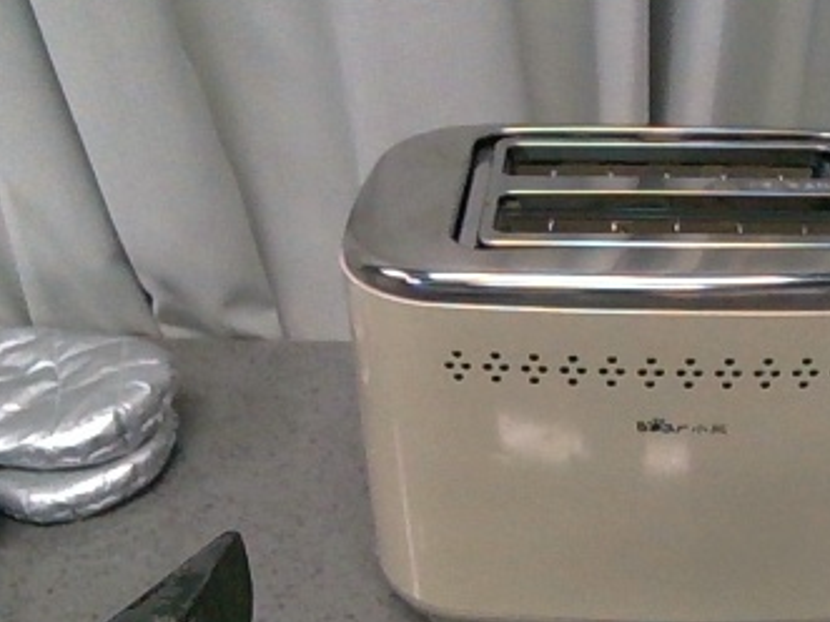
Report the distance the toaster located at (685, 384) lies ahead of the fingertips along the gripper's heading.
Answer: roughly 8.5 inches
Need the left-right offset of the toaster located at (685, 384) wrt the fingertips.
Answer: right by 1.4 inches
